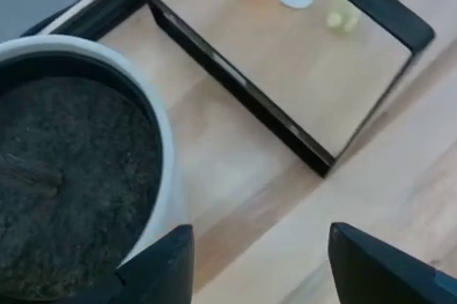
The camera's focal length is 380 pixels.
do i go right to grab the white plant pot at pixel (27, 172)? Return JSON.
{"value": false}
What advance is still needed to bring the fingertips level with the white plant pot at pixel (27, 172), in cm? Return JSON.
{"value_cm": 5.3}
